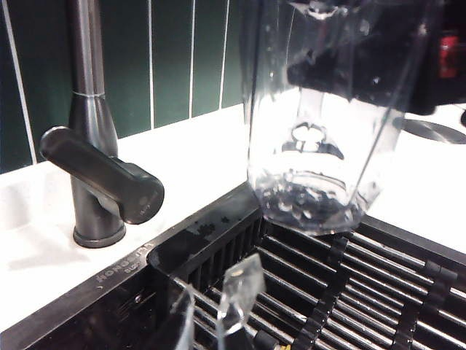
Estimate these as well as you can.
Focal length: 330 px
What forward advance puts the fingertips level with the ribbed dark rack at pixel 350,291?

21.4 cm

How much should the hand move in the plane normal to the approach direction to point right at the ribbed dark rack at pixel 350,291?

right by 13.9 cm, then down by 23.0 cm

